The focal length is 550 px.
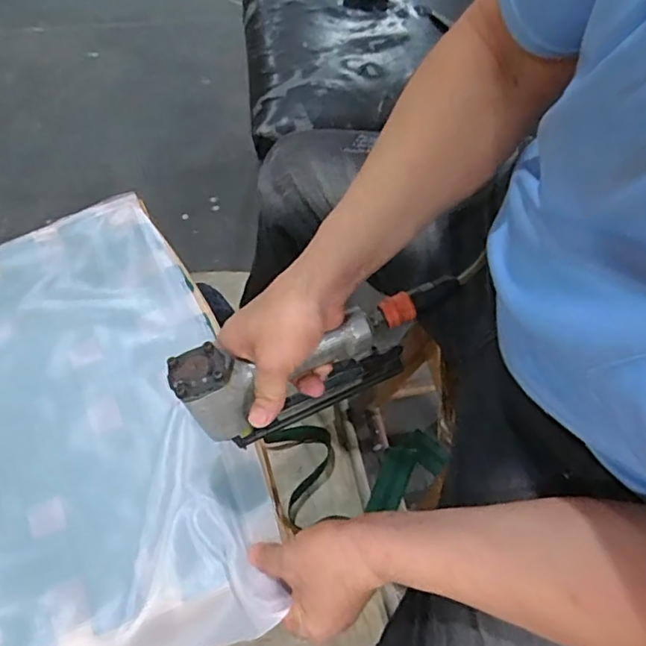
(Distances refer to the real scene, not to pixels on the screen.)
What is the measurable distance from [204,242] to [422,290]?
0.836 meters

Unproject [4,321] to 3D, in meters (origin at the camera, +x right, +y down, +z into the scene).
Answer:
(-0.363, -0.001, 0.633)

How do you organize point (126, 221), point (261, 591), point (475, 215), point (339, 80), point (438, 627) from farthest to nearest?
1. point (339, 80)
2. point (126, 221)
3. point (475, 215)
4. point (261, 591)
5. point (438, 627)

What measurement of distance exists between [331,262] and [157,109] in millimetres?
1200

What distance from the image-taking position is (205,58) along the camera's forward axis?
1523mm

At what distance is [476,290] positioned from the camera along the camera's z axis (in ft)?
1.692

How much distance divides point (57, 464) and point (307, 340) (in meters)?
0.316

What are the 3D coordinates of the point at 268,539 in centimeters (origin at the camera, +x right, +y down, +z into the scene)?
(-5.1, 20.1, 51.4)

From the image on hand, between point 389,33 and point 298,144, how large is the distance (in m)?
0.335

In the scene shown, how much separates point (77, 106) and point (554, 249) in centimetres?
146.1

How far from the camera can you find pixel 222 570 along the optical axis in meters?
0.497

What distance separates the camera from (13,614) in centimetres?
48.3

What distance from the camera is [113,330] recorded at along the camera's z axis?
2.055 feet

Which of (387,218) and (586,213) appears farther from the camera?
(387,218)

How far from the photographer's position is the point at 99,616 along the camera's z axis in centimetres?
48.6

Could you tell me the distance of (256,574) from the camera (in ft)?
1.576

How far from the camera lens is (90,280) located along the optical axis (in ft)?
2.170

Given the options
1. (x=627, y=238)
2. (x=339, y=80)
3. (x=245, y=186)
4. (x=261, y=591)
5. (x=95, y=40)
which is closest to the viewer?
(x=627, y=238)

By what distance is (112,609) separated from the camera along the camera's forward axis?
0.488 metres

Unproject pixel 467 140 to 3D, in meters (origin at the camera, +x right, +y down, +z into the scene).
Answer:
(0.105, -0.133, 0.405)

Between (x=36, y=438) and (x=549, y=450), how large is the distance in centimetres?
49.3

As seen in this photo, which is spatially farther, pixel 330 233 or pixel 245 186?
pixel 245 186

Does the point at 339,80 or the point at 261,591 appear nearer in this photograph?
the point at 261,591
